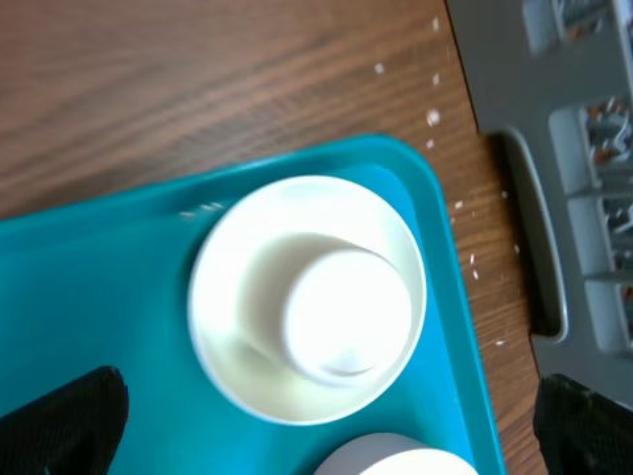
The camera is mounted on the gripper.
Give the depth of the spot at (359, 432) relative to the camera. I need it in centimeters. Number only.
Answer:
26.9
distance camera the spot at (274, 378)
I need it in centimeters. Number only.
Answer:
20.2
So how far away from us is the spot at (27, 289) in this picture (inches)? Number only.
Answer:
8.3
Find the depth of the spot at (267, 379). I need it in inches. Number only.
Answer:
7.9
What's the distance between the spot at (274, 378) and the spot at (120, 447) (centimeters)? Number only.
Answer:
9.6
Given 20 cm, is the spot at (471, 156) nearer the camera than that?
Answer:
Nope.
